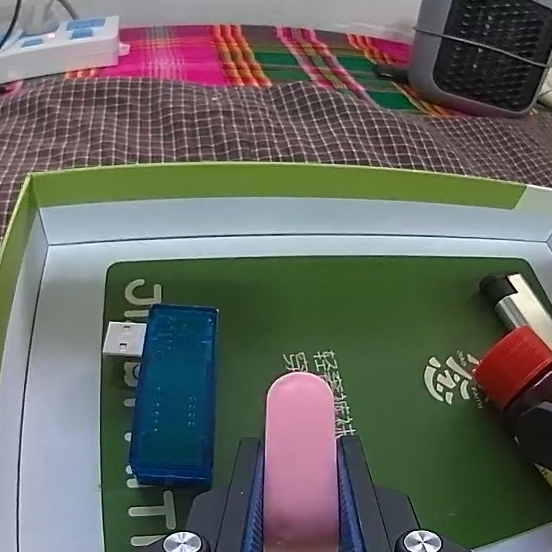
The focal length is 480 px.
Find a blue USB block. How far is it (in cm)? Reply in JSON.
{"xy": [173, 411], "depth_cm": 12.0}
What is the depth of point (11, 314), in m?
0.12
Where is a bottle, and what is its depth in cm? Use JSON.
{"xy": [518, 373], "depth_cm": 13.8}
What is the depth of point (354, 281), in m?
0.18
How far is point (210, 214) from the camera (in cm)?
17.0
